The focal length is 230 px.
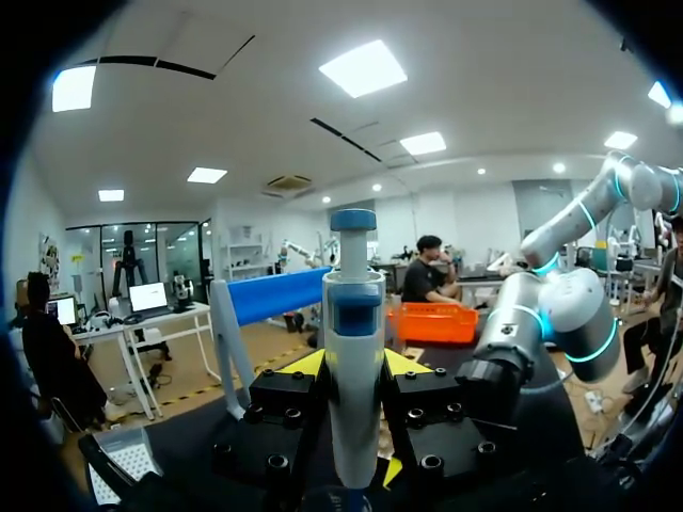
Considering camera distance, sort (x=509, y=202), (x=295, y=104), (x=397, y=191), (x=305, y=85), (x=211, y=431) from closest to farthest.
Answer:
1. (x=211, y=431)
2. (x=305, y=85)
3. (x=295, y=104)
4. (x=509, y=202)
5. (x=397, y=191)

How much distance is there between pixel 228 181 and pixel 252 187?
0.606 m

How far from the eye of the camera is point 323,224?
22.477 feet

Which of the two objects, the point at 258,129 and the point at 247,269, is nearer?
the point at 258,129

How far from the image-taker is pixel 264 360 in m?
2.205

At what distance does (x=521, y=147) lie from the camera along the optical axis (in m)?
2.625

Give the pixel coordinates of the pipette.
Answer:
[354,352]

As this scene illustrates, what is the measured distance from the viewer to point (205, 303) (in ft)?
16.308

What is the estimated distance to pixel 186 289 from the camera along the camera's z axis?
4.834ft

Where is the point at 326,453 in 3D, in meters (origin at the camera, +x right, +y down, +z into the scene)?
(-0.041, 0.285, 0.257)

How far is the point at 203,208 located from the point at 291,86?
4541 millimetres

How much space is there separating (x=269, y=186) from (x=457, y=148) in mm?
3627

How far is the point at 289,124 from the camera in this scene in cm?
221.0

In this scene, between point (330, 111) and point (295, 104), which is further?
point (330, 111)

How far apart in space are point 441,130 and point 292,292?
10.333ft

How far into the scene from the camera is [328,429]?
0.320 m

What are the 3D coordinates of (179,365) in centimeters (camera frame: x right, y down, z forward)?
(-197.5, 112.3, 184.9)

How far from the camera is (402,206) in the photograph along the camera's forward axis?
5604 millimetres
